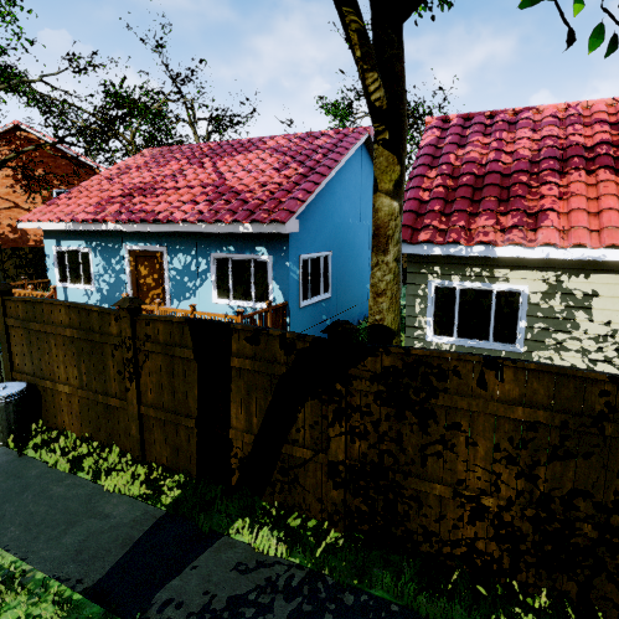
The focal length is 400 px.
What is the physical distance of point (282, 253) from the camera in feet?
33.1

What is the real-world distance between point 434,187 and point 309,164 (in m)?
4.10

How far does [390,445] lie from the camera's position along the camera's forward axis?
4.46m

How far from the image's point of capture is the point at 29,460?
6799 mm

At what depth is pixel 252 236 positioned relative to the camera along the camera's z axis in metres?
10.4

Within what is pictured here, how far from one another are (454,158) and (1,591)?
34.7 ft

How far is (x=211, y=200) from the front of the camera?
11080 millimetres

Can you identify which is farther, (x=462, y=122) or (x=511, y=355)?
(x=462, y=122)

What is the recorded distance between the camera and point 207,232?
1109 centimetres

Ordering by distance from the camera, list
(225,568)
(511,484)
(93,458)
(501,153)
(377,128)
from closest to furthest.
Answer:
(511,484) < (225,568) < (377,128) < (93,458) < (501,153)

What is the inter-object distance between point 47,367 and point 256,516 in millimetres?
4682

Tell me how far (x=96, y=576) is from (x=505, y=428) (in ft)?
15.1

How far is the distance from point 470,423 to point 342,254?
9.52 meters

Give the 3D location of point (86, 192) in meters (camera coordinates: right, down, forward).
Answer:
(-7.87, -4.18, 14.49)

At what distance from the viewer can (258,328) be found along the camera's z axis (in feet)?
16.3

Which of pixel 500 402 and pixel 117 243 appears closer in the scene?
pixel 500 402

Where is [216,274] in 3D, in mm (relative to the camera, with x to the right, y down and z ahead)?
(-2565, -999, 11250)

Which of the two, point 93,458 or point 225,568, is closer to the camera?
point 225,568

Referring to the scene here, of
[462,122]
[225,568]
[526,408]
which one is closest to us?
[526,408]

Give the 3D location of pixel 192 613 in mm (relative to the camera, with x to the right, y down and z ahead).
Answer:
(-1123, 2957, 4104)

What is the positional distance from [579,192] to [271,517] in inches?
310

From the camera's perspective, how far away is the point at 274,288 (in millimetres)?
10391

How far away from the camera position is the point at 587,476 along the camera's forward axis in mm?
3566
